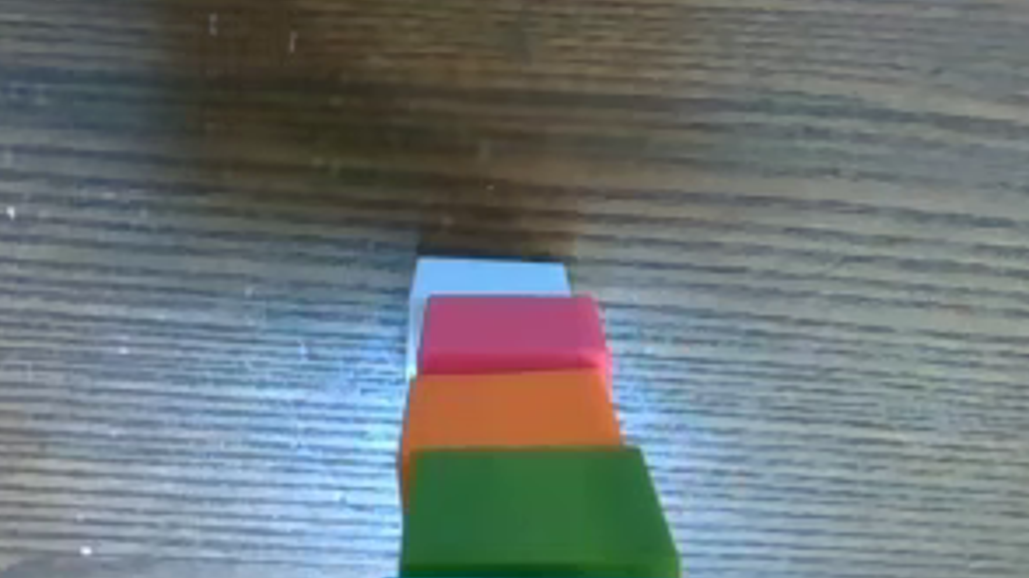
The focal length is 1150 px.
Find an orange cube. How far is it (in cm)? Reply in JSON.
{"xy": [470, 411], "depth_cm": 13.6}
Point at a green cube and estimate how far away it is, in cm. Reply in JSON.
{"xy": [516, 513], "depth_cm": 10.9}
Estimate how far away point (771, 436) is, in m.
0.213
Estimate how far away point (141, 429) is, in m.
0.209
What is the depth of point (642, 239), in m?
0.201
